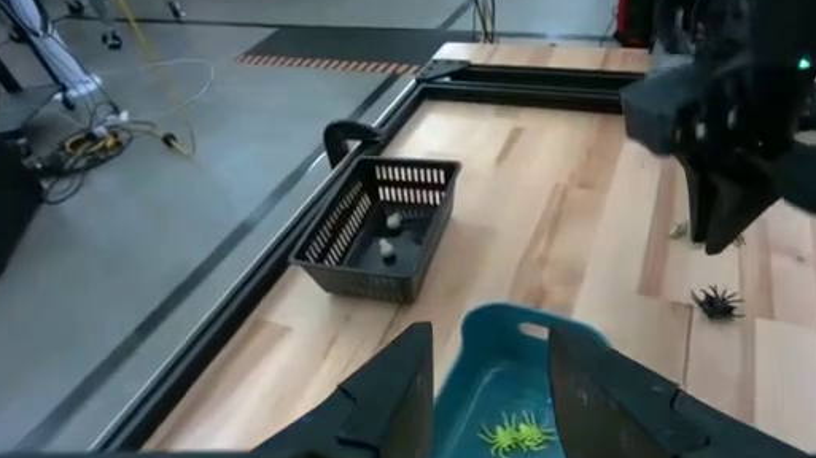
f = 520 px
Looking through the camera, the small dark spider near <718, 301> is about 40.1 cm away.
The sideways correction needed to align the end effector with the small dark spider near <718, 301> is 20.2 cm right.
From the end effector fingertips to the black bin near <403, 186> it is 43.0 cm.
